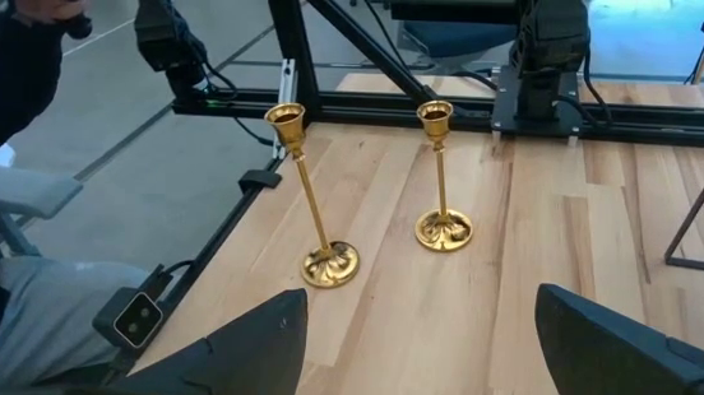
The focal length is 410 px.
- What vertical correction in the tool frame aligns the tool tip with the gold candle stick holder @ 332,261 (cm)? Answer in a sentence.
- The up/down offset of the gold candle stick holder @ 332,261 from the tool axis, in the tool frame, is 13.9 cm down.
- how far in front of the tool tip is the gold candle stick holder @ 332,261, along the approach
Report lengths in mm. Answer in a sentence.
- Along the tool axis, the gold candle stick holder @ 332,261 sits beyond the tool tip by 325 mm.
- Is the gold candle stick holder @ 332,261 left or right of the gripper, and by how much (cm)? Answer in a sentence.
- The off-center distance of the gold candle stick holder @ 332,261 from the gripper centerline is 7.2 cm left.
